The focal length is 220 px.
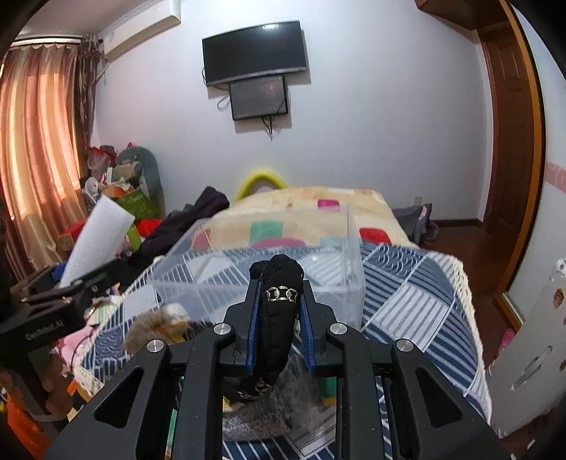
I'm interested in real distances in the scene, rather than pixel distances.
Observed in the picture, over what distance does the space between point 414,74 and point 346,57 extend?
0.548 m

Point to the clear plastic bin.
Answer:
[350, 279]

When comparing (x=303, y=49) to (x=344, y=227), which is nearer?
(x=344, y=227)

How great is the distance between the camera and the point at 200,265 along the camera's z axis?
0.354m

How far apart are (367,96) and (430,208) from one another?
93.3 cm

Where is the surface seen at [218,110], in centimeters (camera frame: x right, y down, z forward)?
(-43.0, -92.0, 139.3)

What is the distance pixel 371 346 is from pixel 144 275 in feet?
1.433

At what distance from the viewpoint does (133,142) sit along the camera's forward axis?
60.41 inches

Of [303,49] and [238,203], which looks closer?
[238,203]

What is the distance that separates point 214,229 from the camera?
36.1 centimetres

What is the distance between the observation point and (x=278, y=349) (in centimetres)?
9.2

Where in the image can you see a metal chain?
(281, 293)

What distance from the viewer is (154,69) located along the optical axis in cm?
121.6

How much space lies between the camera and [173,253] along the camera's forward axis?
0.954ft

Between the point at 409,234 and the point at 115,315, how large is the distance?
1671 mm

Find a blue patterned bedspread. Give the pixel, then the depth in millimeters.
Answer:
[417, 301], 210 millimeters

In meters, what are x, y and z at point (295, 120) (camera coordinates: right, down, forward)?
(0.129, -0.807, 1.387)

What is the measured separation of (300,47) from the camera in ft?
3.505

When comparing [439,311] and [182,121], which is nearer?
[439,311]

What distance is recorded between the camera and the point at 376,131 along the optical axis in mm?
1346

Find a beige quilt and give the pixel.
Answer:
(304, 209)
